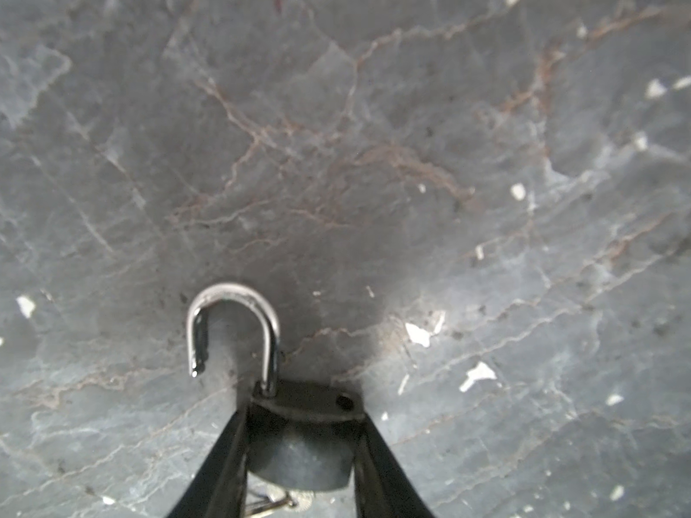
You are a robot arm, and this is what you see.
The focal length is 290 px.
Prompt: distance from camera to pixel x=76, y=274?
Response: 2.7 in.

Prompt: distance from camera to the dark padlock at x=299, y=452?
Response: 3.1 in.

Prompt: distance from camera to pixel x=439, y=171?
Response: 2.9 in.

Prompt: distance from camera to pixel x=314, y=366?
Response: 3.5 in.

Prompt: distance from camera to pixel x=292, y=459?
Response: 3.1 in.

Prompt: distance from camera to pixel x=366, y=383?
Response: 3.6 in.

